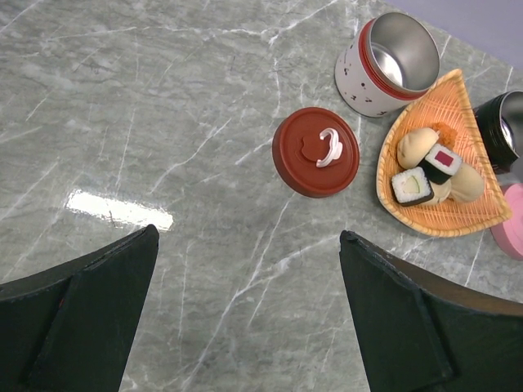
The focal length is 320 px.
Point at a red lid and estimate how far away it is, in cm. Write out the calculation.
Pixel: (298, 147)
Endpoints: (287, 117), (344, 188)
Apparent span = sqrt((344 - 287)**2 + (188 - 117)**2) = 91 px
Real span ~ 11.1 cm
Distance = focal length * real span / apparent span = 320 * 11.1 / 91 = 39.0 cm
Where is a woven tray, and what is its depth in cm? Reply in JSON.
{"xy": [445, 104], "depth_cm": 45.6}
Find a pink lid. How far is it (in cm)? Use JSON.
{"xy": [507, 233], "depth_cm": 47.7}
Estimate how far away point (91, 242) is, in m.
0.316
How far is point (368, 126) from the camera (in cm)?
45.2
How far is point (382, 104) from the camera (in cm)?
41.3
